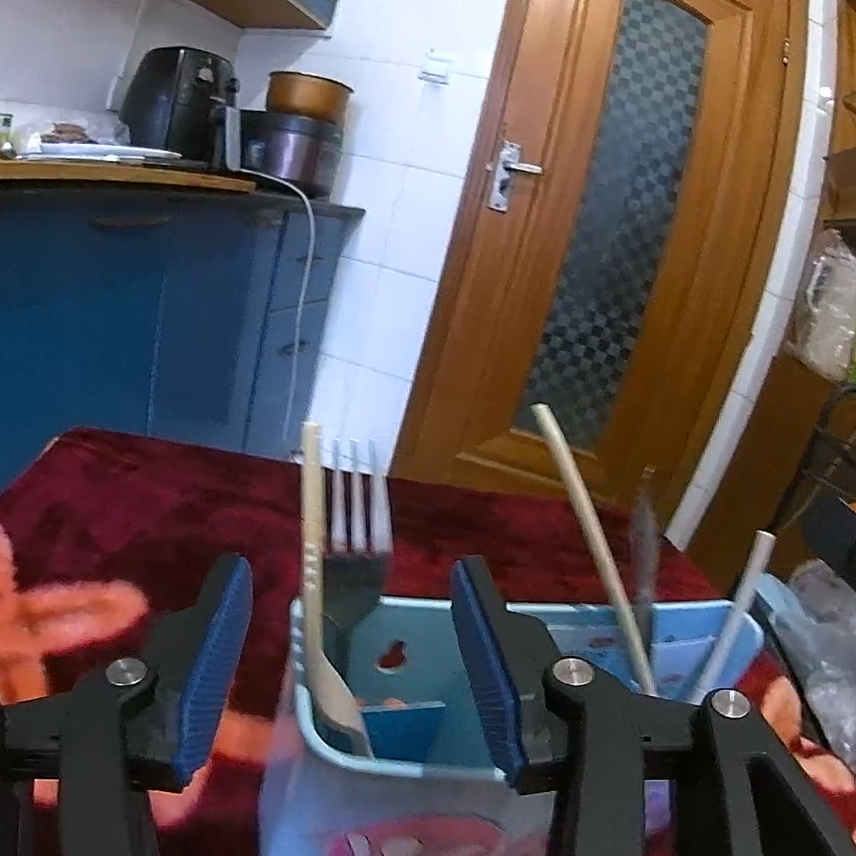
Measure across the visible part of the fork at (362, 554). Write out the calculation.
Actual span ≈ 1.8 cm
Edge pixels: (326, 553), (390, 556)
Apparent span = √((390 − 326)² + (556 − 553)²) = 64 px
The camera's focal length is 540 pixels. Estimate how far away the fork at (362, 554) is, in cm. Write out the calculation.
Depth = focal length × actual span ÷ apparent span = 540 × 1.8 ÷ 64 = 15.2 cm
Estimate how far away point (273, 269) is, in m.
1.14
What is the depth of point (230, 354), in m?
1.10
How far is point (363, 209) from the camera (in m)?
1.43
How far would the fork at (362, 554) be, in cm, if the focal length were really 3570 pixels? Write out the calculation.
Depth = focal length × actual span ÷ apparent span = 3570 × 1.8 ÷ 64 = 100.4 cm
